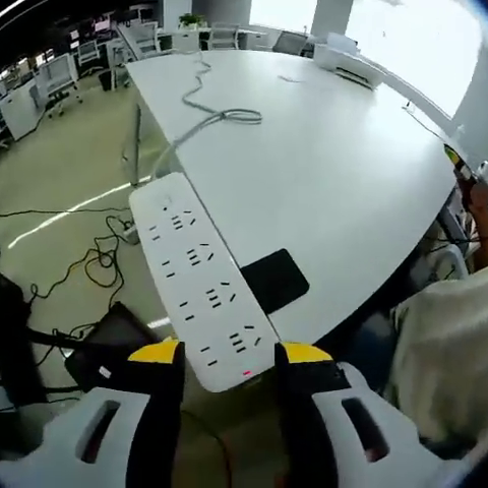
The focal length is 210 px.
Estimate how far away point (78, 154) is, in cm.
140.3
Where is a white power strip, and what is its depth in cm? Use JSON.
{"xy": [226, 330], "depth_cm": 16.1}
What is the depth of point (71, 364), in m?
0.632
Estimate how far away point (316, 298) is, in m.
0.190
